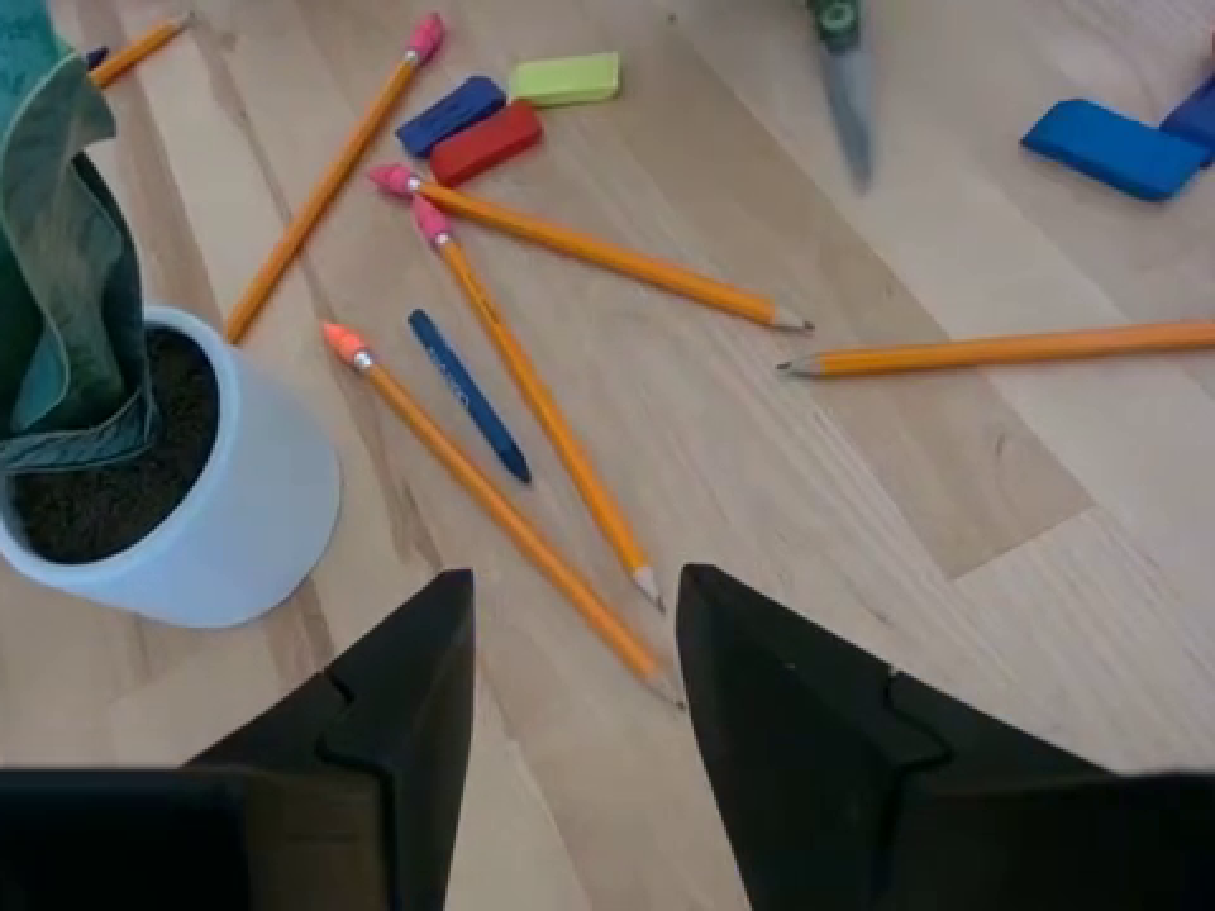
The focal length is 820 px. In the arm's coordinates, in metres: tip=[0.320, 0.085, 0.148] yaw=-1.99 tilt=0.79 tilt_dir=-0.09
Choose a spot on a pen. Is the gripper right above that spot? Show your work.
Pen: pixel (469, 396)
Where the gripper would land: (691, 705)
Gap right in the image ≈ -0.072 m
Gap up in the image ≈ 0.112 m
Image right, in the arm's axes = (cos(yaw), sin(yaw)) = (cos(-1.99), sin(-1.99)) = (-0.407, -0.913)
Image up, in the arm's axes = (-sin(yaw), cos(yaw)) = (0.913, -0.407)
Move = gap right × image right + gap up × image up = -0.072 × (-0.407, -0.913) + 0.112 × (0.913, -0.407) = (0.132, 0.020) m
Goal = tip + move = (0.320, 0.085) + (0.132, 0.020) = (0.452, 0.105) m
Length of the move = √(0.132² + 0.020²) = 0.134 m
Lined up (within 0.02 m)? 0.134 ≥ 0.02, so no
